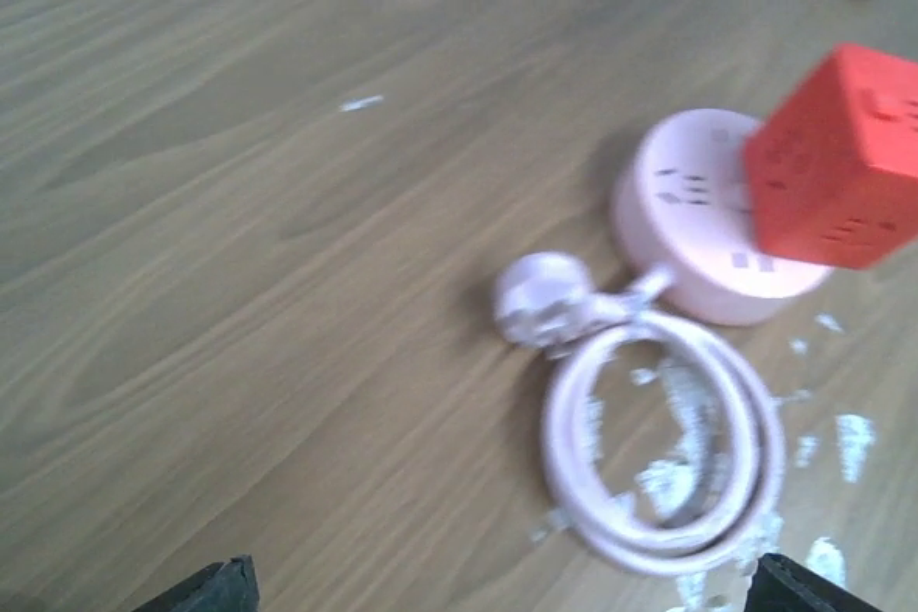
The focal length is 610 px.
If the camera pans steadily, which direction, left or right, keeps the pale pink round socket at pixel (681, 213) in view the longest? right
Would packing the pale pink round socket away shrink the tally of items left of the gripper in the camera's view? no
